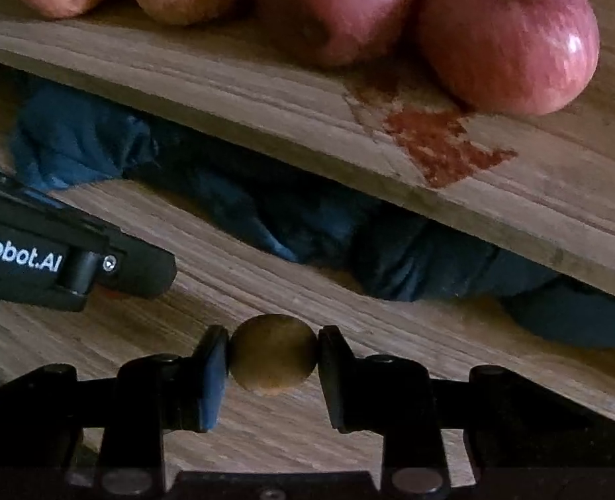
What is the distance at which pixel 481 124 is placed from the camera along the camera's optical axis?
174 mm

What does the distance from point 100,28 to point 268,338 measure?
176 millimetres

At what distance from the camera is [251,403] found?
0.576 ft

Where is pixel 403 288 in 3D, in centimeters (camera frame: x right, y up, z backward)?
(3.8, -1.5, -19.6)

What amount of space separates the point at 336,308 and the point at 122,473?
0.150 meters

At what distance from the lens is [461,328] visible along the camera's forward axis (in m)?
0.198

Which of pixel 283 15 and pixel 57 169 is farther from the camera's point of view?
pixel 57 169

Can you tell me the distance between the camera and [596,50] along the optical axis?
0.470 feet

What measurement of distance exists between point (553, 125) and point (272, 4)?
12.0 centimetres

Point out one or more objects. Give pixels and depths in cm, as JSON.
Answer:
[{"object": "small brown fruit", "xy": [273, 353], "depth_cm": 13.8}]

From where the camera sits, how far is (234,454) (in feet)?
0.535

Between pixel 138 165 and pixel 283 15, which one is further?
pixel 138 165

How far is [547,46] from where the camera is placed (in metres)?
0.136

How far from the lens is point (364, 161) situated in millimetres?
160

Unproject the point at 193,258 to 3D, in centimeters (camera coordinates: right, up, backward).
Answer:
(-5.0, -0.4, -21.3)

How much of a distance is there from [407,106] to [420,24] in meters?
0.031

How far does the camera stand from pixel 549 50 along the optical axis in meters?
0.137

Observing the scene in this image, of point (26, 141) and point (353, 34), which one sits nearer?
point (353, 34)
